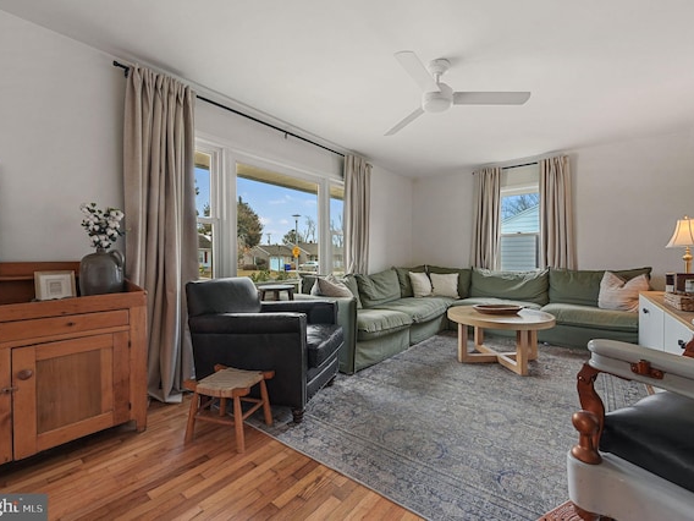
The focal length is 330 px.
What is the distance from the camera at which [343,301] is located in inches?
113

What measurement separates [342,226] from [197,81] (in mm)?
2324

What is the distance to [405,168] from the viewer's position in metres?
5.02

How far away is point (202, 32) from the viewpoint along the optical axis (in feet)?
6.55

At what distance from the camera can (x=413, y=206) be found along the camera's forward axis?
570cm

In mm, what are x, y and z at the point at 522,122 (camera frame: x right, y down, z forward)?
(1790, -1399, 3280)

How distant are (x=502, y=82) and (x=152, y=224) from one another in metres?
2.83

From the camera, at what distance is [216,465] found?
5.40 feet

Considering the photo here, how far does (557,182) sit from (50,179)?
5083 mm

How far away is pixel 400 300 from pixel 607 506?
3461 mm

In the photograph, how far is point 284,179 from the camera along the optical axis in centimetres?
364

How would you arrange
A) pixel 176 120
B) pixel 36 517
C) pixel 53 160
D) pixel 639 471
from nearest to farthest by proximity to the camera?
pixel 639 471
pixel 36 517
pixel 53 160
pixel 176 120

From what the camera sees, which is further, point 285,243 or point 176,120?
point 285,243

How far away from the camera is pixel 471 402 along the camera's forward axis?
89.5 inches

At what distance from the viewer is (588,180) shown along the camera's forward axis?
4091mm

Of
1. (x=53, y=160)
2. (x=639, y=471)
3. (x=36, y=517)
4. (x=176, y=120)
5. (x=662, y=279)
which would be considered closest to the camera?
(x=639, y=471)

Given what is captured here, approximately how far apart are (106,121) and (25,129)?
1.44 feet

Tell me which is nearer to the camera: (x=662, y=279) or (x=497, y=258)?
(x=662, y=279)

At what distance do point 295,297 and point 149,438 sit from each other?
5.03ft

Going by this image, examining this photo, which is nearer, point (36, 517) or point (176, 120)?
point (36, 517)

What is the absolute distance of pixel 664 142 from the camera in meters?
3.62

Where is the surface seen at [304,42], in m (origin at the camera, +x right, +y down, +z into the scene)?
(-0.26, -1.38, 2.07)

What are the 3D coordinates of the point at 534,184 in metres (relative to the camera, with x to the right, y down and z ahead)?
(2.63, -1.07, 4.50)
